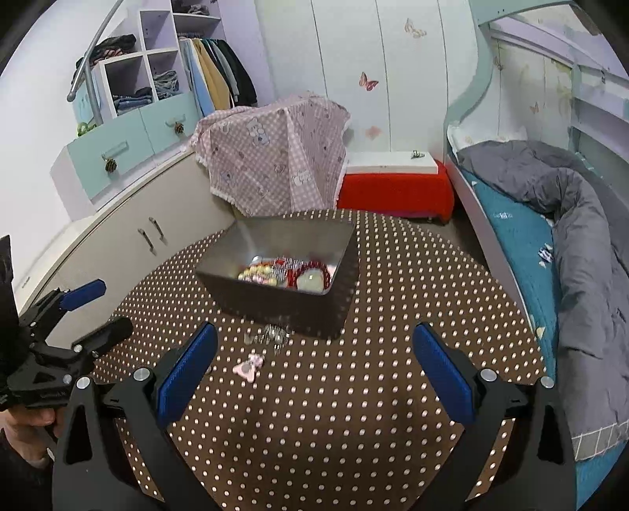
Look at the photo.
| the point at (330,322)/the point at (280,249) closer to camera | The point at (330,322) |
| depth reading for the point at (137,211) | 70.2 centimetres |
| the point at (432,133) camera range | 132.1 centimetres |
| measured depth of the point at (379,354) | 19.3 centimetres |
